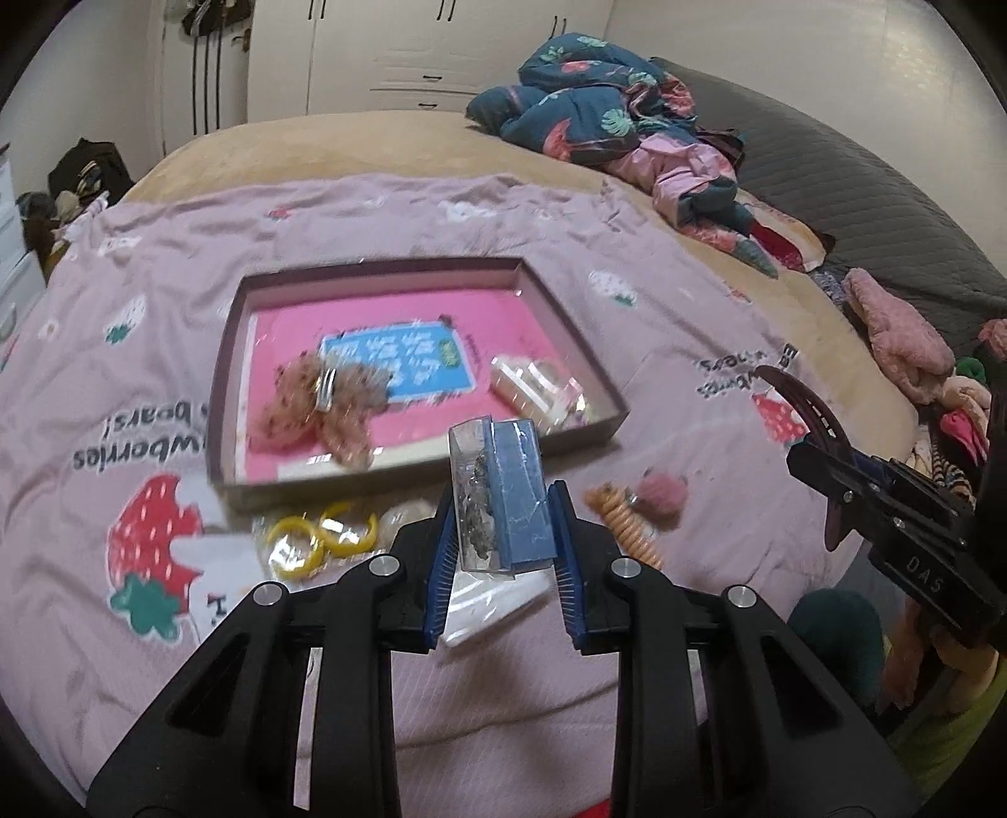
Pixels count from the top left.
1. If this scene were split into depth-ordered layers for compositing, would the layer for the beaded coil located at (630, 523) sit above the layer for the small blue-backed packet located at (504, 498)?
No
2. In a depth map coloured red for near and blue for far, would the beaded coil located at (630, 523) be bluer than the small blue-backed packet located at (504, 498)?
Yes
